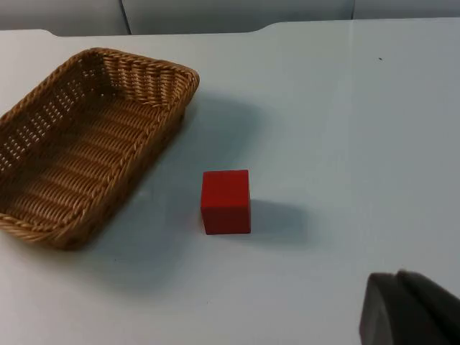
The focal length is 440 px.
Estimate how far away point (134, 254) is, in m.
0.47
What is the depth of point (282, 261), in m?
0.45
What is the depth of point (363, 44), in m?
0.69
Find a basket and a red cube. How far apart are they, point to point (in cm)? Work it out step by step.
Basket: at (80, 139), depth: about 59.1 cm
Red cube: at (226, 198), depth: about 44.1 cm
Offset in the image plane: about 20.9 cm
Depth offset = 59.1 - 44.1 = 15.0 cm
Total distance = sqrt(offset in the image plane^2 + depth offset^2) = sqrt(20.9^2 + 15.0^2) = 25.7 cm
